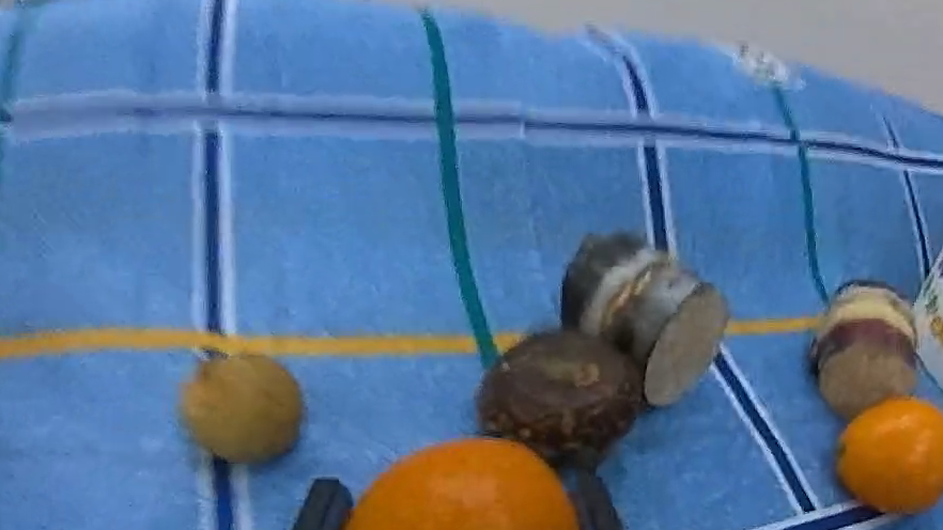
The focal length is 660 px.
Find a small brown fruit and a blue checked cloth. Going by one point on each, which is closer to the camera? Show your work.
Small brown fruit: at (241, 408), depth ≈ 14.1 cm
Blue checked cloth: at (87, 181), depth ≈ 17.9 cm
Compare the depths: 14.1 < 17.9
Answer: small brown fruit
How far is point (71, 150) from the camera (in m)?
0.18
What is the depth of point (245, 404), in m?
0.14
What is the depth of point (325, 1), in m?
0.21
